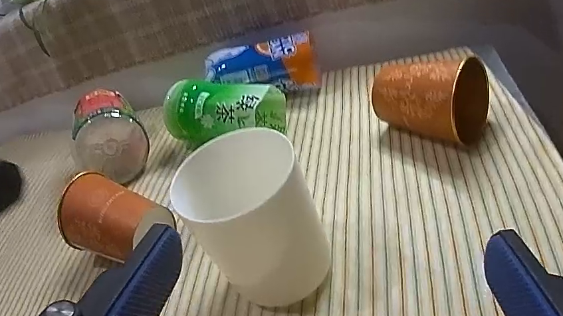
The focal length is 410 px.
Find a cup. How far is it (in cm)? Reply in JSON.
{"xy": [265, 202], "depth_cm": 19.7}
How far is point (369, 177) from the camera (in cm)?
33.0
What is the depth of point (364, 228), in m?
0.287
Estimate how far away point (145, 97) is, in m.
0.542
